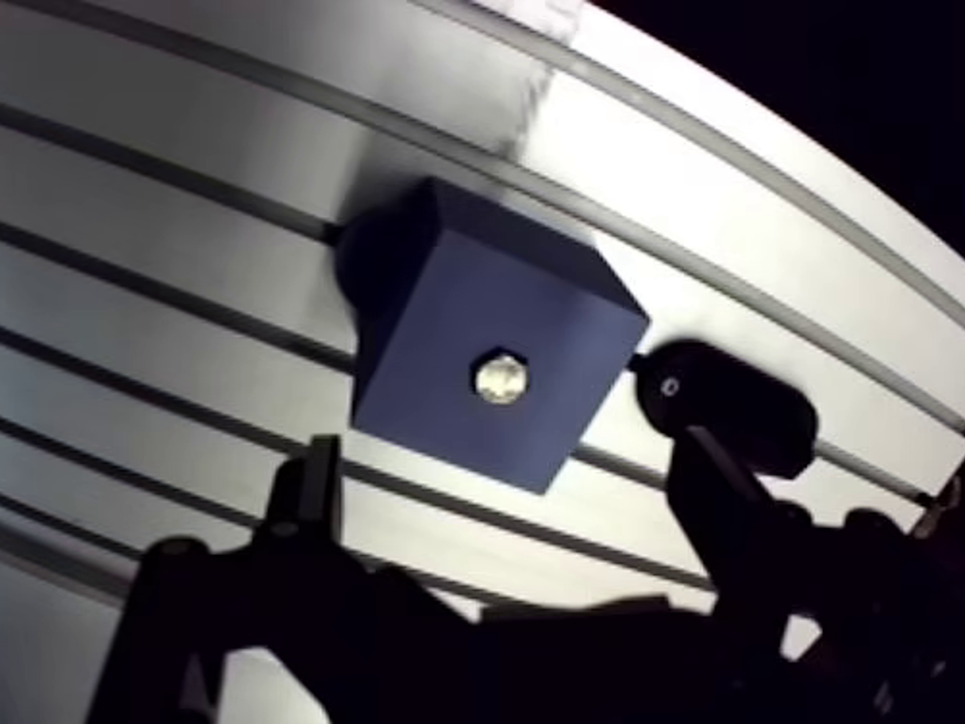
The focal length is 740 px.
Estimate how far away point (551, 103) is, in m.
0.258
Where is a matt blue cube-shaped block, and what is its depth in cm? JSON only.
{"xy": [470, 285], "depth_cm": 22.0}
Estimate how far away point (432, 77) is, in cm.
25.5
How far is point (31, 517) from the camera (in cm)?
36.1
